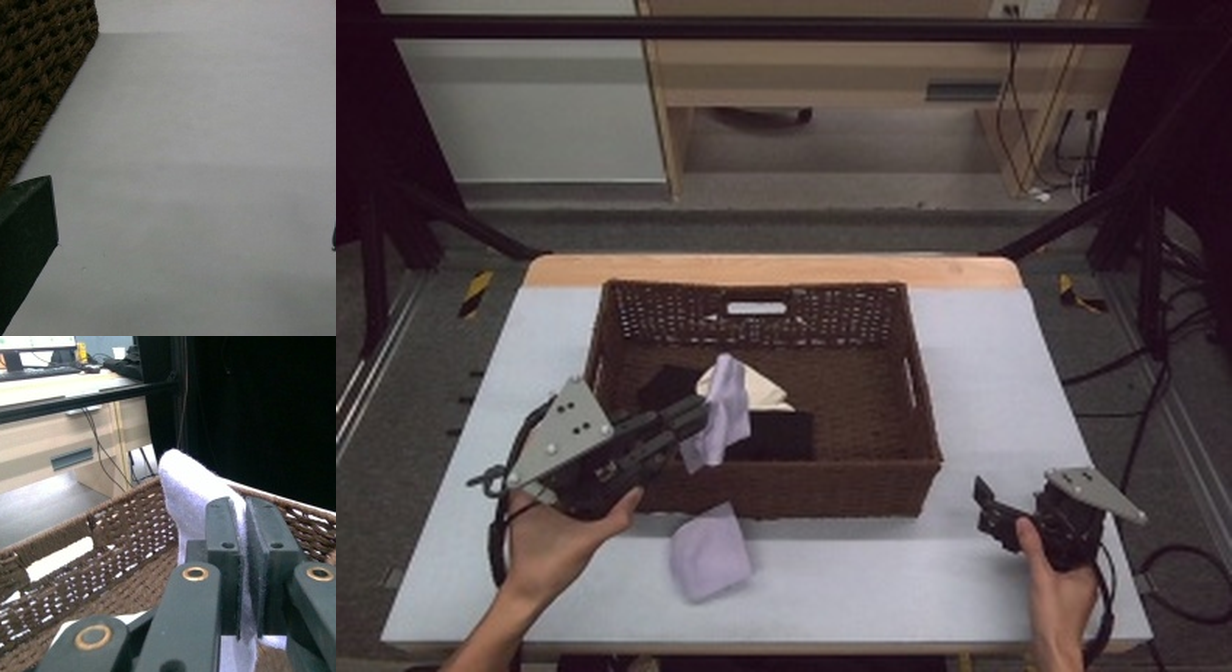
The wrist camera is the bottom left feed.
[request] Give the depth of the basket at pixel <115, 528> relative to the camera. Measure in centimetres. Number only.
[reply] 41
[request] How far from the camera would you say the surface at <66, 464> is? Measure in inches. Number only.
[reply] 65
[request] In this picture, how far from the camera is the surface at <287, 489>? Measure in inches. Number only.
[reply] 59
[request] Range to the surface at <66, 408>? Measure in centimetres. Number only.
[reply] 127
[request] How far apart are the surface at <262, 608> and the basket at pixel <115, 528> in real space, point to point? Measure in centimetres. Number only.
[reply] 34
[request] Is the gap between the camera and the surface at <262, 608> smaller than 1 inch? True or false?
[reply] false
